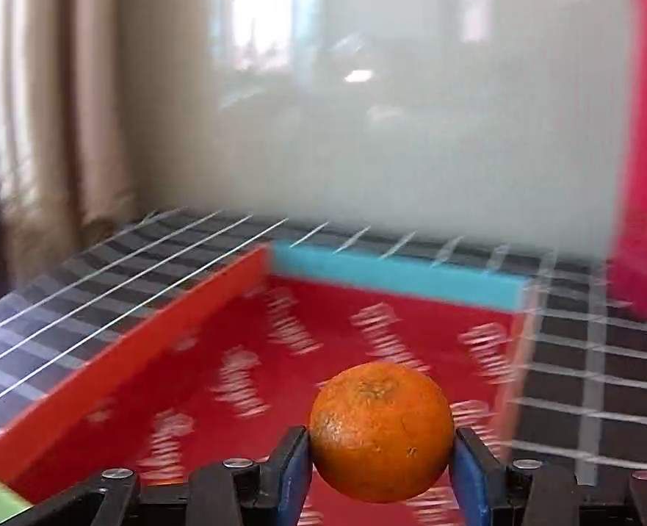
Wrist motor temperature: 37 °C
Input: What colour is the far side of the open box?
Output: Light blue.
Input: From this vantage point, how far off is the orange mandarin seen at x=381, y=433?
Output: 12.0 centimeters
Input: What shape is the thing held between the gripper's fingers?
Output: Round, like a ball.
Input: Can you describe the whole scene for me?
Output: A black gripper is holding an orange fruit over an open box with a red inside and repeated pale lettering. The box sits on a dark surface with a grid of pale lines. Behind it are a pale, shiny wall and a beige curtain on the left.
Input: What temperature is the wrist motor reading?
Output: The wrist motor is reading 37 °C.
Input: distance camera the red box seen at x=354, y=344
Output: 33.4 centimeters
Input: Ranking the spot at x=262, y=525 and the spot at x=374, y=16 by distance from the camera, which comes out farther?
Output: the spot at x=374, y=16
